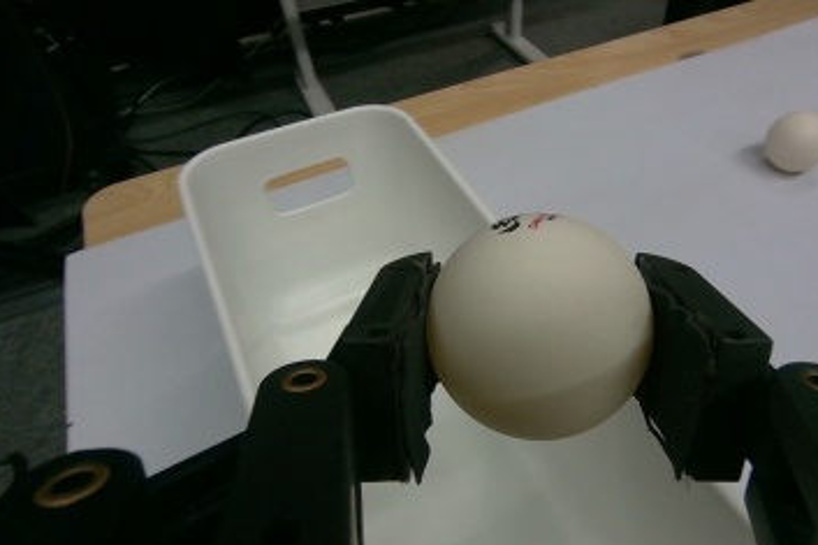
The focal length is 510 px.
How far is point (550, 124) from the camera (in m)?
0.394
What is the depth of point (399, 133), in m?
0.234
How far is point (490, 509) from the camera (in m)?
0.206
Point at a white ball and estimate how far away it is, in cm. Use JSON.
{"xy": [802, 133], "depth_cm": 32.7}
